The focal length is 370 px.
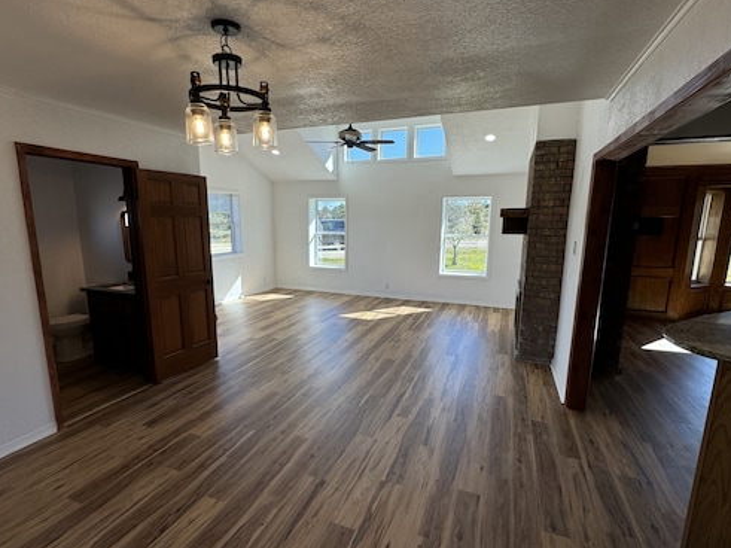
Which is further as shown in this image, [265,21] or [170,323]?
[170,323]

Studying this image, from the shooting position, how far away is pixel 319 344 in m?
4.65

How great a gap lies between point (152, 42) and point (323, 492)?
2.54 m

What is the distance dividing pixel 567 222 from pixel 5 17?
14.1 ft

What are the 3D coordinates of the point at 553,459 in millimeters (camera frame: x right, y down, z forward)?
(1220, 1223, 2467)

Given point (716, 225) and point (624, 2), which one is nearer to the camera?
point (624, 2)

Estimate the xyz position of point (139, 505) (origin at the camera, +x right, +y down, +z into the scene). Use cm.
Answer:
(-125, 128, 193)

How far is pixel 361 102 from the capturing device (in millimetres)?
2909

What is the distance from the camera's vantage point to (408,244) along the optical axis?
723 cm

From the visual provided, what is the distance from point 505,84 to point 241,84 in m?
1.71

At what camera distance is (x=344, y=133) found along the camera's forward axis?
484cm

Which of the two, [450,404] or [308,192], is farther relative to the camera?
[308,192]

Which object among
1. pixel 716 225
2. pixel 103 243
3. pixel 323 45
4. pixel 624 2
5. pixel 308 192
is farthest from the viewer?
pixel 308 192

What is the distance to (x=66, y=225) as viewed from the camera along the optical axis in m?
4.21

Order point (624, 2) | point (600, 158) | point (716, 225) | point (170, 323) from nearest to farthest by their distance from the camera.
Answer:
point (624, 2) < point (600, 158) < point (170, 323) < point (716, 225)

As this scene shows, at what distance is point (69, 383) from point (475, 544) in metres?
3.76

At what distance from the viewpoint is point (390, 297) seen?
296 inches

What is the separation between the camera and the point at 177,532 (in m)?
1.77

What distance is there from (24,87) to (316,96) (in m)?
1.88

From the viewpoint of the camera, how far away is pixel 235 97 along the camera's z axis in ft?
8.89

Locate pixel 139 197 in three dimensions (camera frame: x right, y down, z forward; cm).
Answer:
(-197, -66, 316)

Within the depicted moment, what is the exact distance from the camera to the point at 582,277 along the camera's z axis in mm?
2950

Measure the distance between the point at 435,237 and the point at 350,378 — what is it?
4.07m
